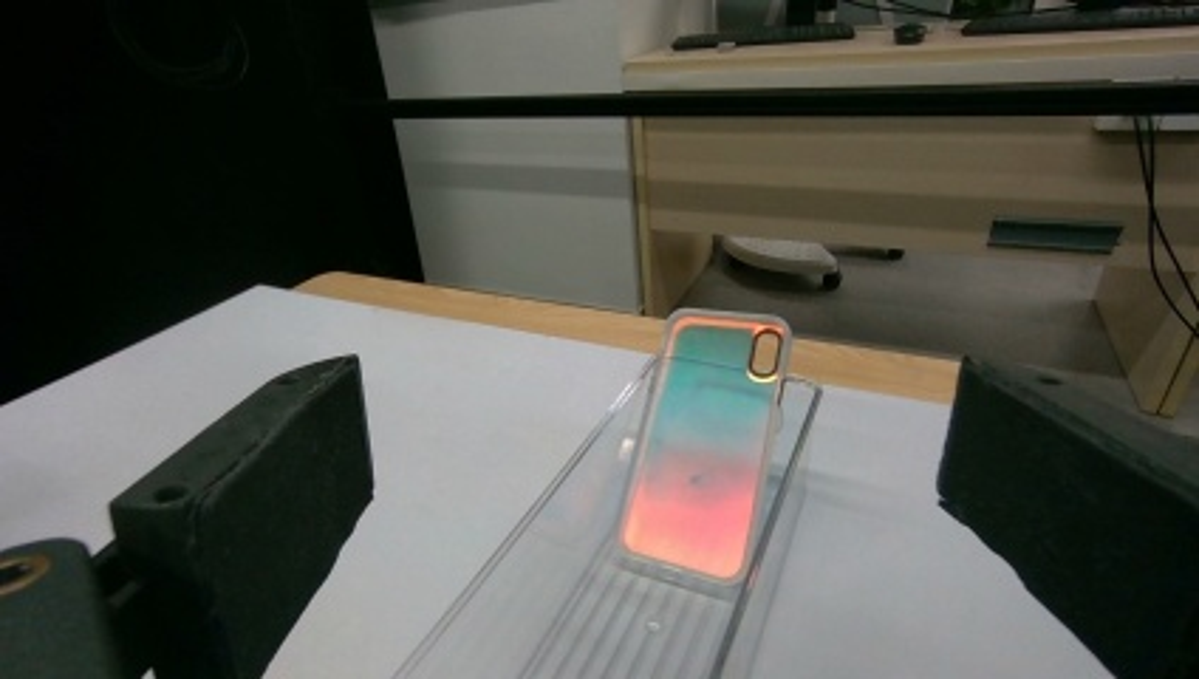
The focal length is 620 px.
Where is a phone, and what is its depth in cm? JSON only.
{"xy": [711, 428], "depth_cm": 33.4}
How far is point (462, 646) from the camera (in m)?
0.234
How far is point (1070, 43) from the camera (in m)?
1.068
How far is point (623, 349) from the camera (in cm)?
52.2
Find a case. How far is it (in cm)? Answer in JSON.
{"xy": [572, 609], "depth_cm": 30.3}
